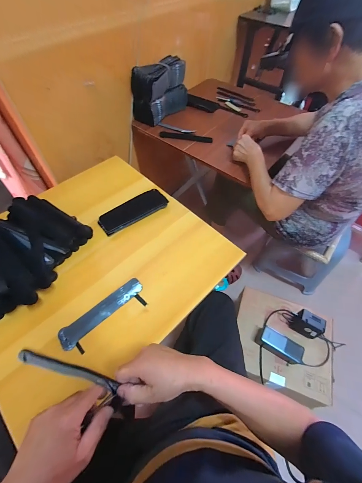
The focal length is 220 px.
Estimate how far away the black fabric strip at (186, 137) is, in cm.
84.7
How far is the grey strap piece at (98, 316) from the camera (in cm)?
50.0
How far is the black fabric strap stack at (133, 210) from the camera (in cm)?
64.8
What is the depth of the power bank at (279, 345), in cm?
69.4
